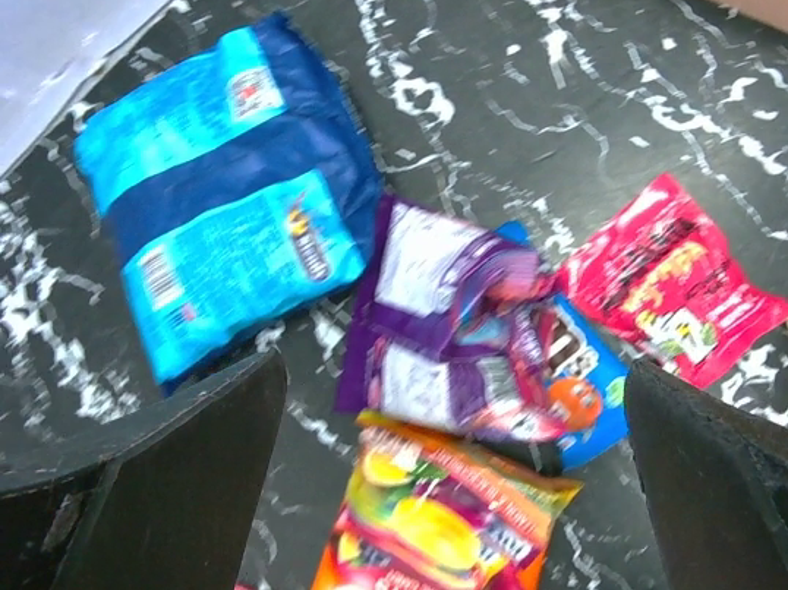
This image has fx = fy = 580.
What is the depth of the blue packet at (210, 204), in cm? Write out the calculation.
Actual span: about 16.7 cm
Endpoints: (119, 259), (353, 120)
Span in the image = sqrt((353 - 119)^2 + (259 - 120)^2) = 272 px
Depth = focal length * actual span / span in the image = 580 * 16.7 / 272 = 35.6 cm
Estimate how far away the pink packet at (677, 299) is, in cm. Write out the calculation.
Actual span: about 10.2 cm
Endpoints: (607, 222), (734, 361)
Span in the image = sqrt((734 - 607)^2 + (361 - 222)^2) = 188 px
Depth = focal length * actual span / span in the image = 580 * 10.2 / 188 = 31.5 cm
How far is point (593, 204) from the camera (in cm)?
33.6
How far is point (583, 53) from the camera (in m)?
0.340
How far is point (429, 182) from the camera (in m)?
0.356
